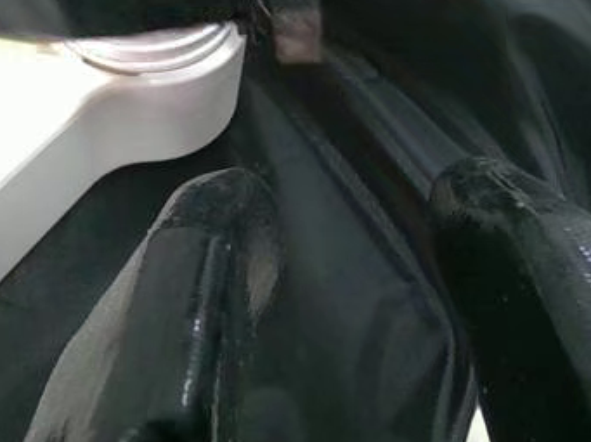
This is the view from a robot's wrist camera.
Could you tell me how far apart pixel column 73, row 387 and pixel column 401, row 409 really are? Tell me briefly.
Approximately 0.164 m.
How far is pixel column 184, row 269 from pixel column 14, row 271? Tell me briefly.
Roughly 0.142 m in a straight line.
distance from camera to pixel column 401, row 409? Tell me briefly.
Looks like 0.214 m.
Please tell me the depth of pixel column 550, row 177 as seen from the camera. Answer in a sentence.
That's 0.269 m.
I'm checking: pixel column 148, row 349 further than 0.029 m from the camera?
yes
How far off is pixel column 73, row 387 from whoever took this picture? Answer in a sentence.
It's about 0.063 m away.
I want to know how far pixel column 184, row 269 is from the camera. Tell me briefly.
About 0.069 m from the camera.
Where along the depth axis is pixel column 14, row 271, counting from the camera? Answer in a sentence.
I'd estimate 0.195 m.
